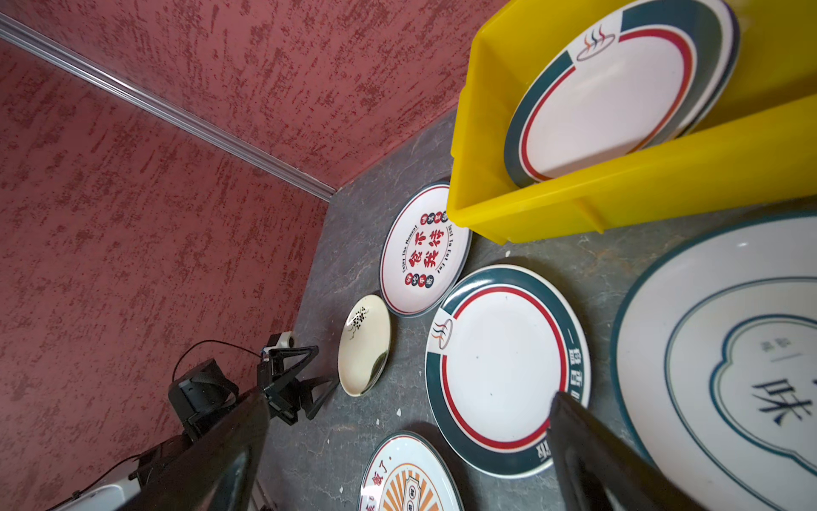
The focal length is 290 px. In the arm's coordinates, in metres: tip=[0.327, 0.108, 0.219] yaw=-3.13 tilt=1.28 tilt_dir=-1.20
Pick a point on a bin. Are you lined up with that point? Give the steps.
Bin: pixel (545, 203)
Going straight down, the gripper lands at: (620, 441)
Gap right in the image ≈ 0.035 m, after correcting for the viewing angle (in raw pixels, the point is left of the landing spot)
Gap up in the image ≈ 0.135 m
Image right, in the arm's axes = (cos(yaw), sin(yaw)) = (cos(-3.13), sin(-3.13)) = (-1.000, -0.012)
Image up, in the arm's axes = (-sin(yaw), cos(yaw)) = (0.012, -1.000)
Move = gap right × image right + gap up × image up = 0.035 × (-1.000, -0.012) + 0.135 × (0.012, -1.000) = (-0.033, -0.135) m
Target = tip + move = (0.327, 0.108) + (-0.033, -0.135) = (0.294, -0.027) m
Distance to move = √((-0.033)² + (-0.135)²) = 0.139 m
Lined up (within 0.02 m)? 0.139 ≥ 0.02, so no
